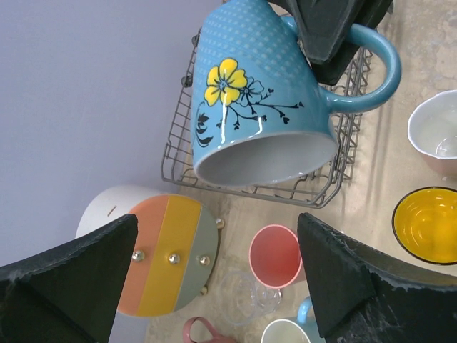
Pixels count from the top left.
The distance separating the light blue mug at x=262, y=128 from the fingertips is 5.5 centimetres.
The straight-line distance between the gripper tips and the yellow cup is 35.9 centimetres.
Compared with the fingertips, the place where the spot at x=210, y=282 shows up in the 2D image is lower.
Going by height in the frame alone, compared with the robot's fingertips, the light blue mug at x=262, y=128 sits higher.
